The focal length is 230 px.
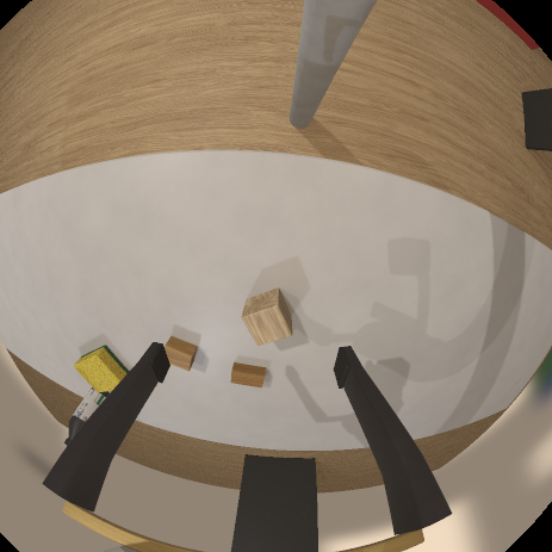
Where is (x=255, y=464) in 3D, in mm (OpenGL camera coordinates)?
(-182, -2005, -1816)

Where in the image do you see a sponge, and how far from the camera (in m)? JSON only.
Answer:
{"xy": [101, 368], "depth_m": 0.261}

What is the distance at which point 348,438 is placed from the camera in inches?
14.22

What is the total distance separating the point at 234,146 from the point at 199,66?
0.47 metres

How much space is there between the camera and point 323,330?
0.25m

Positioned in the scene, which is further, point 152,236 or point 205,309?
point 205,309

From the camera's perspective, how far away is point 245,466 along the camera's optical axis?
177.2cm

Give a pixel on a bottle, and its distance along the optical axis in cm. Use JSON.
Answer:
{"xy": [85, 411], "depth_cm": 26.6}

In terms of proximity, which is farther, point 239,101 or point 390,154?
point 390,154

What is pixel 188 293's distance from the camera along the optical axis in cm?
23.5

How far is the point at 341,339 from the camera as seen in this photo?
0.25 meters

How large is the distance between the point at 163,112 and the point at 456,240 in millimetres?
1151

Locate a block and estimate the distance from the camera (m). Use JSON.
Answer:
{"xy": [180, 353], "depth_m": 0.242}

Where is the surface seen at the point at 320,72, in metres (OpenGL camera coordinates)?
(0.095, 0.403, -0.315)

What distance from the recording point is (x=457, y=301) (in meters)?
0.23

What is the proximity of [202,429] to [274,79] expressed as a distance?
120.9 centimetres

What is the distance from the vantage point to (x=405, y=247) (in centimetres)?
20.8

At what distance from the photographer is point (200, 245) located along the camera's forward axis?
0.697 ft

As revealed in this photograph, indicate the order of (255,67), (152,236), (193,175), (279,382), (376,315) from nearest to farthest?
(193,175) < (152,236) < (376,315) < (279,382) < (255,67)

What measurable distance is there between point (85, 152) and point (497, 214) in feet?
7.95
